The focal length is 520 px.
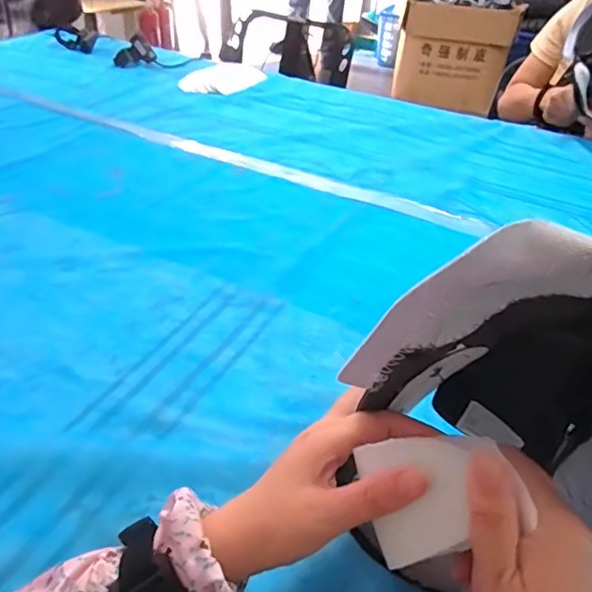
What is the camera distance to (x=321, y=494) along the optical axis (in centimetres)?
26.0

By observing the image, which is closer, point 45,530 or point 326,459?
point 326,459

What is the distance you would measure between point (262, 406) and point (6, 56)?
1295mm

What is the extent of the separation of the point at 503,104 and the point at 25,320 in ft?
3.927

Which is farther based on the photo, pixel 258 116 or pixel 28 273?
pixel 258 116

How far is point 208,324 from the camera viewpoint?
0.554 metres

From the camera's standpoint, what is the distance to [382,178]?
886 mm

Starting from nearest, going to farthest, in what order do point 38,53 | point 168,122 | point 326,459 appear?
point 326,459 → point 168,122 → point 38,53

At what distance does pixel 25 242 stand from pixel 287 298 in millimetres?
345

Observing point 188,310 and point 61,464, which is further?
point 188,310

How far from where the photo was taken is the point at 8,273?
1.996 ft

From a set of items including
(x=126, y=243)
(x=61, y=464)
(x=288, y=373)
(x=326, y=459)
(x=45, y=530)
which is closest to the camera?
(x=326, y=459)

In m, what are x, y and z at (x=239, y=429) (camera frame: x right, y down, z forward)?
(-0.050, 0.117, 0.451)

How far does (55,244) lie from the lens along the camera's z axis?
653mm

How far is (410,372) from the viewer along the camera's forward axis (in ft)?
0.929

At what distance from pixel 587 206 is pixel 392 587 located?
70.9 cm

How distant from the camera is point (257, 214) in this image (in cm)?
74.6

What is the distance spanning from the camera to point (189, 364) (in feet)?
1.662

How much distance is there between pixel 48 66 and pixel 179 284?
1007 mm

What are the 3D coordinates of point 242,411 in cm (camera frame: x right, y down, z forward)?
(-4.8, 10.5, 46.7)

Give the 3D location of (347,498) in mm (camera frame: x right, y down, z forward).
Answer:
(25, 100, 255)

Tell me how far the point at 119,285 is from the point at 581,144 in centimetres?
88.9

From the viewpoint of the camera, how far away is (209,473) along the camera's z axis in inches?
16.06
